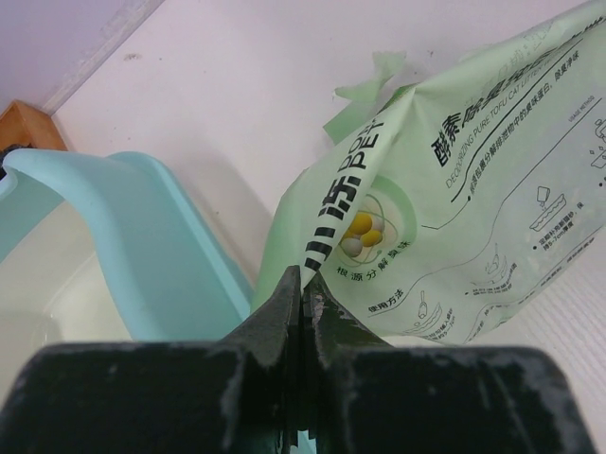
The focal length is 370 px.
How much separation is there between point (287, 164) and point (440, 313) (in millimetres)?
241

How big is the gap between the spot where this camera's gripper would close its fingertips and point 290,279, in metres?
0.024

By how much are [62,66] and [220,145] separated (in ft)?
0.944

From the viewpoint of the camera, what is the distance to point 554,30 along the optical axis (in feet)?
0.527

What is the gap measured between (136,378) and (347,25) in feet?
1.376

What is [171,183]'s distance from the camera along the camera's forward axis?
0.304 metres

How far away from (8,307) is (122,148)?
0.222 meters

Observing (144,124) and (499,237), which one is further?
(144,124)

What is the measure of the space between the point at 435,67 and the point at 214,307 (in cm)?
28.3

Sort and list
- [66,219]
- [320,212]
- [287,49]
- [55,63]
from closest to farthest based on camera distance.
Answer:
[320,212]
[66,219]
[287,49]
[55,63]

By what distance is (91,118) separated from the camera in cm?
50.7

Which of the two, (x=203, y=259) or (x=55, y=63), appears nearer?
(x=203, y=259)

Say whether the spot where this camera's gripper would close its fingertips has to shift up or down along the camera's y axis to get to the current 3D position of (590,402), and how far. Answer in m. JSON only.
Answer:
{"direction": "down", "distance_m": 0.100}

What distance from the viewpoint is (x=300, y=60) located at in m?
0.396

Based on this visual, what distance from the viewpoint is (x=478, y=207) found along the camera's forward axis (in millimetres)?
165

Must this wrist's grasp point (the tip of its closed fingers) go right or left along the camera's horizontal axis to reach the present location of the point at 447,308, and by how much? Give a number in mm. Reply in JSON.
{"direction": "right", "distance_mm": 69}

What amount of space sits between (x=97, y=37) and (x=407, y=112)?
52.5 centimetres

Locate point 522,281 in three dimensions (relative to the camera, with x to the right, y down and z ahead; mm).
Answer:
(107, 28, 183)

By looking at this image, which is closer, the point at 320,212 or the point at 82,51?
the point at 320,212

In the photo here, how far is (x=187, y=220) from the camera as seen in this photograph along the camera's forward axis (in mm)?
288

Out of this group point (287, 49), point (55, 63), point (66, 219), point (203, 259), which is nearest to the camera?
point (203, 259)

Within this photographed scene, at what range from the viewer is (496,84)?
0.159 metres

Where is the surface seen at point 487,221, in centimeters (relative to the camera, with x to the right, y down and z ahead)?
(8.1, -0.2, 16.8)

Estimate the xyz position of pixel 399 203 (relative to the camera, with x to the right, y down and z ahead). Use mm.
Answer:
(37, -9, 152)

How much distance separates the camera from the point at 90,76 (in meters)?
0.526

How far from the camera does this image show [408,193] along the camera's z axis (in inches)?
5.99

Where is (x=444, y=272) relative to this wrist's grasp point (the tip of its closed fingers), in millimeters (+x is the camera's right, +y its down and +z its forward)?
(64, 2, 19)
